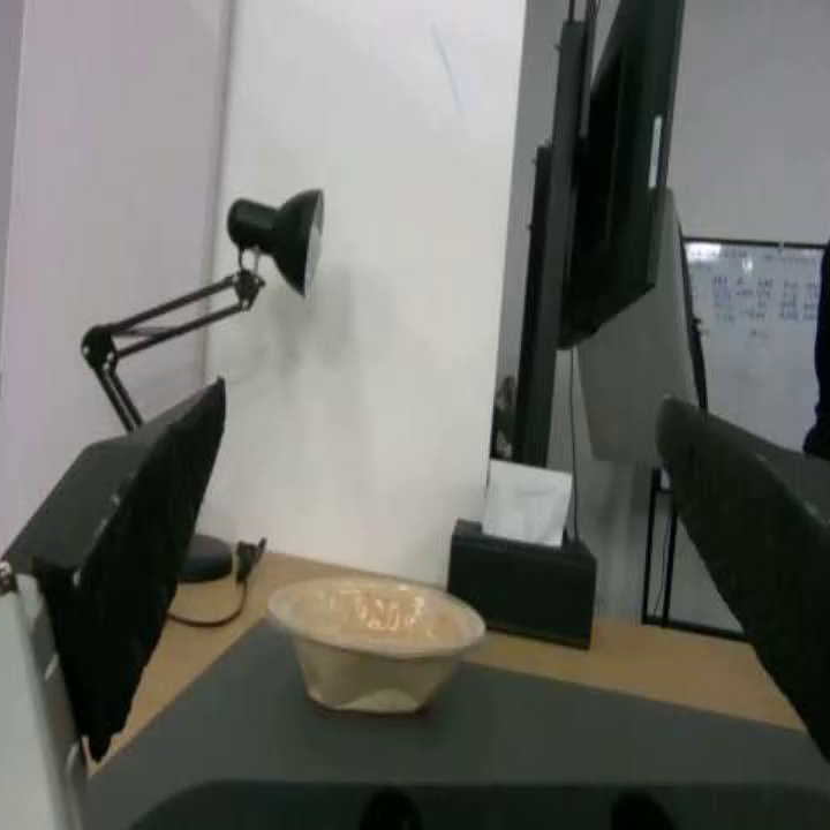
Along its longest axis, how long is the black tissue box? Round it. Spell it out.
Twenty centimetres
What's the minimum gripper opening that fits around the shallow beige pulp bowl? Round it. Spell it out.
Sixteen centimetres
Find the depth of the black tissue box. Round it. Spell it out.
Seventy-six centimetres
